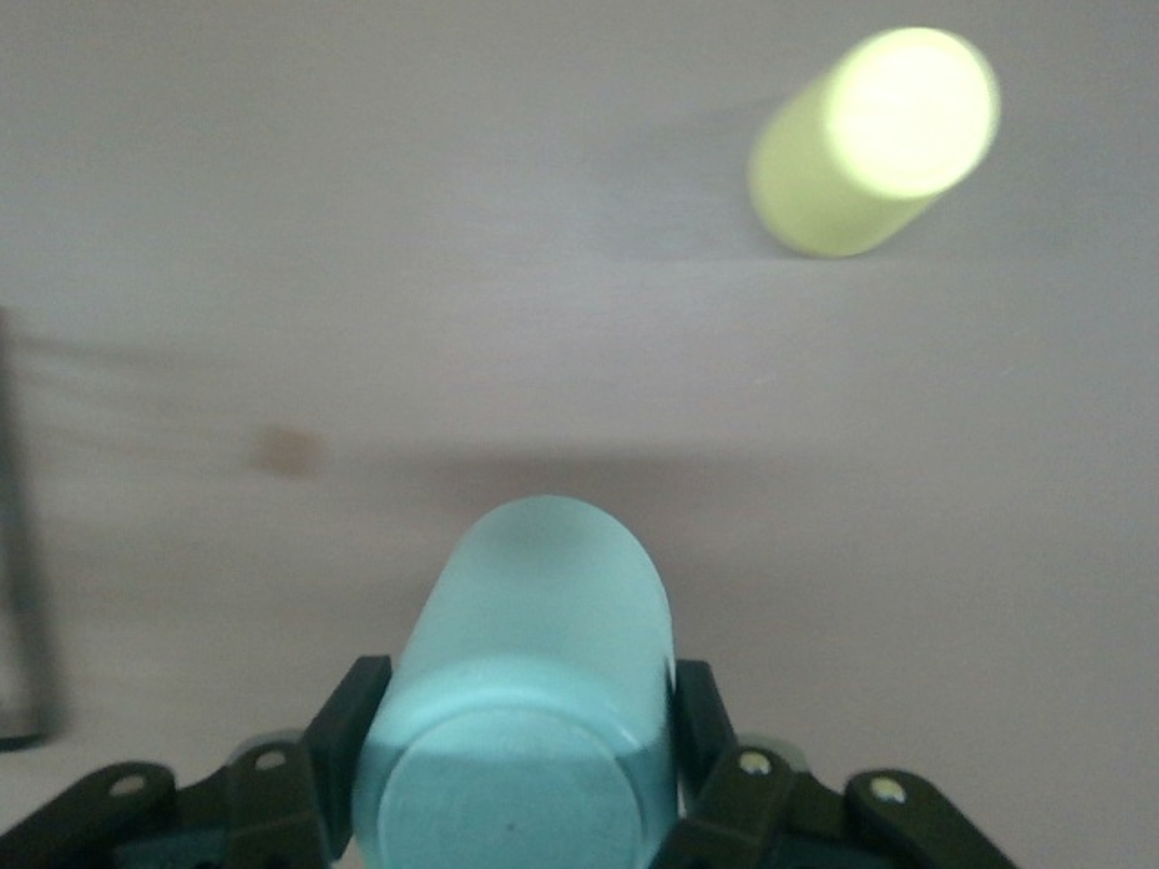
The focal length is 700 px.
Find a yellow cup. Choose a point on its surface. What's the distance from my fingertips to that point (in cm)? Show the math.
Where the fingertips would meet: at (537, 692), depth ≈ 16.4 cm
Yellow cup: at (895, 125), depth ≈ 23.8 cm
Forward = object depth − fingertip depth = 23.8 − 16.4 = 7.4 cm
Right of the fingertips ≈ 11.7 cm
Down from the fingertips ≈ -16.6 cm
Total distance = √(forward² + right² + down²) = √(7.4² + 11.7² + (-16.6)²) = 21.6 cm
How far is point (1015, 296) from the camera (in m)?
0.322
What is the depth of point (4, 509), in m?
0.350
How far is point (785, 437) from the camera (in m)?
0.334
